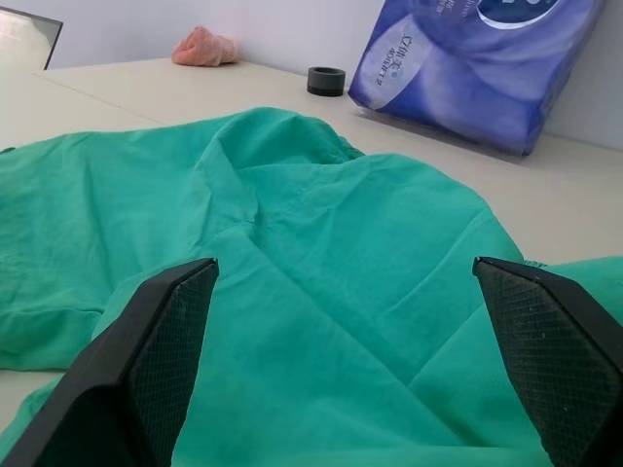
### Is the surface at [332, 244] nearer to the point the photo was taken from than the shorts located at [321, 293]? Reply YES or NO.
NO

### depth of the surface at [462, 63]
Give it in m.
0.445 m

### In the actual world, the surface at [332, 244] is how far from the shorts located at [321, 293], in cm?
4.0 cm

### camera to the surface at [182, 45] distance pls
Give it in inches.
29.6 in

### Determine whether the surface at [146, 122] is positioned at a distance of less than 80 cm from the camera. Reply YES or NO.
YES

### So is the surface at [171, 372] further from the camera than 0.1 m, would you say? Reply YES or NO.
NO

